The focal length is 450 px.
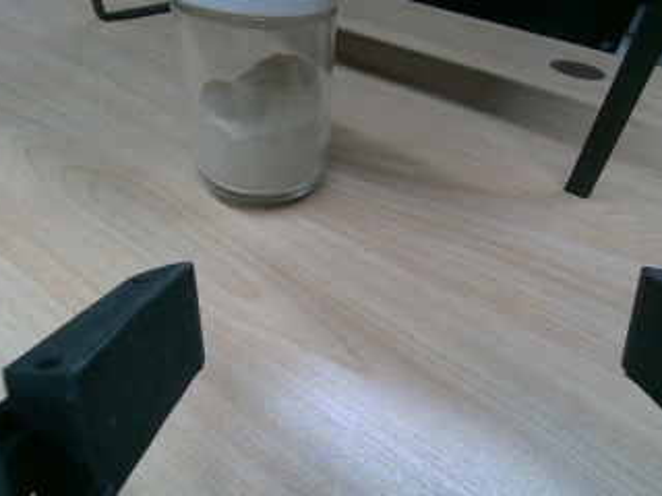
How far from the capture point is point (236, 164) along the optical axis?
0.16m

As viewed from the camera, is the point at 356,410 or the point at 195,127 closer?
the point at 356,410

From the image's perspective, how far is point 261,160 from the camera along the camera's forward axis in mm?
161

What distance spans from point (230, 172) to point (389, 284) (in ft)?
0.23

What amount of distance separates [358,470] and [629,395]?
0.08 m

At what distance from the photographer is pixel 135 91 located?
24.4cm

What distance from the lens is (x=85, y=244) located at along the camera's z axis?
155 mm

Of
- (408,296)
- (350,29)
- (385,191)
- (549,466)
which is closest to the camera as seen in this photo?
(549,466)

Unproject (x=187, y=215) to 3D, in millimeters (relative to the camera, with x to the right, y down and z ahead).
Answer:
(-52, -12, 171)

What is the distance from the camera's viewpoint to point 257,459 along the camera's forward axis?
0.346ft

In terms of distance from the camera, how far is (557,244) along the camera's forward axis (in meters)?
0.17

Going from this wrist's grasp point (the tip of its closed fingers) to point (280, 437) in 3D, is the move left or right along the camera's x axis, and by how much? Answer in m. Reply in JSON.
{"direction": "left", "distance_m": 0.031}

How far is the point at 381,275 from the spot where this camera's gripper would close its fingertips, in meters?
0.04

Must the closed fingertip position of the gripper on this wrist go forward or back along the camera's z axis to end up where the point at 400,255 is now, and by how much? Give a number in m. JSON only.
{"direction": "forward", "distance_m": 0.051}

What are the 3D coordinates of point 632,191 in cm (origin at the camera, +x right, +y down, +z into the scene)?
(14.9, -2.8, 20.9)

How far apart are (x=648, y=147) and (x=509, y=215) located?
132mm

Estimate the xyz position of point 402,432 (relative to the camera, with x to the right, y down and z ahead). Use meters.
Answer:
(0.018, 0.047, 0.112)

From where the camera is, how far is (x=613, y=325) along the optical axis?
14.3cm

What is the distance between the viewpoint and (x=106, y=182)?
7.17 inches

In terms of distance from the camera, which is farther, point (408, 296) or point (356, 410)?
point (408, 296)

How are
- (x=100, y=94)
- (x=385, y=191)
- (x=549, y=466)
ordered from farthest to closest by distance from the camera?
(x=100, y=94) → (x=385, y=191) → (x=549, y=466)

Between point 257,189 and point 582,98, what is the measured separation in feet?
0.83

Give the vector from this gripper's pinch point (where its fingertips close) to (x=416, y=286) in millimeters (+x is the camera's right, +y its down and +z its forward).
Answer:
(10, 7, 40)

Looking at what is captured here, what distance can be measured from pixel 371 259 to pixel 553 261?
71mm

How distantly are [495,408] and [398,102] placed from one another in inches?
7.72

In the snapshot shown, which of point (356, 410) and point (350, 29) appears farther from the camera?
point (350, 29)

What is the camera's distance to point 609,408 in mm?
120
